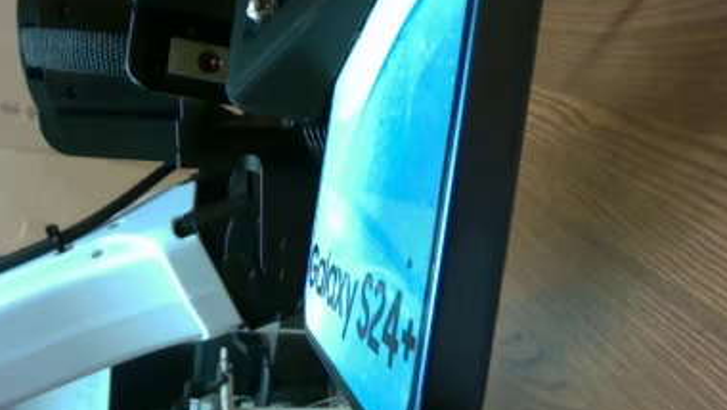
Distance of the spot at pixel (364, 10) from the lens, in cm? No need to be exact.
11
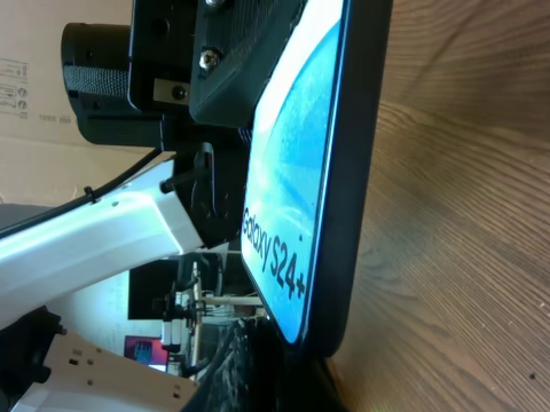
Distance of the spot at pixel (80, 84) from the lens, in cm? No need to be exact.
20
